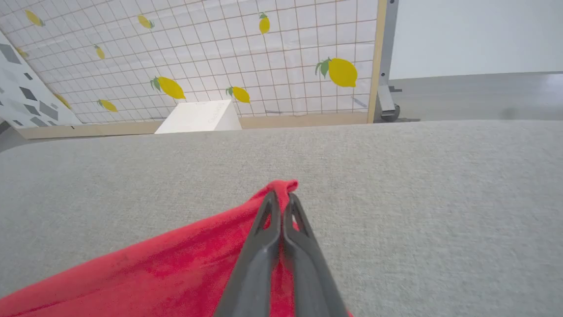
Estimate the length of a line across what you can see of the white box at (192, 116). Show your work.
Actual size ≈ 24.7 cm
Endpoints: (166, 118), (236, 114)
Size in pixels = √((236 - 166)² + (118 - 114)²) = 70 px
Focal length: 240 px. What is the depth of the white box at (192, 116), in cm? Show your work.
Distance from the camera = focal length · actual size / size in pixels = 240 · 24.7 / 70 = 84.7 cm
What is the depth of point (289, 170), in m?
0.255
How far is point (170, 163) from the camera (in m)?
0.302
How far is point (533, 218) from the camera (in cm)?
17.5
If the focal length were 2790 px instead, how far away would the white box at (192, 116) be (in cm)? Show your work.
Distance from the camera = focal length · actual size / size in pixels = 2790 · 24.7 / 70 = 984.5 cm
